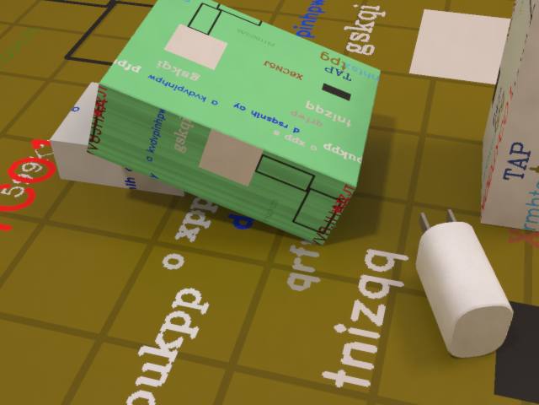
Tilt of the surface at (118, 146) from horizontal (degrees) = 90
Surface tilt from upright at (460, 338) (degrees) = 0
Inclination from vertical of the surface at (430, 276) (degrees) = 1
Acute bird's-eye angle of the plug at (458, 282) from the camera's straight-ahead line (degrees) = 7
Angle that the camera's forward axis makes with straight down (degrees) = 47
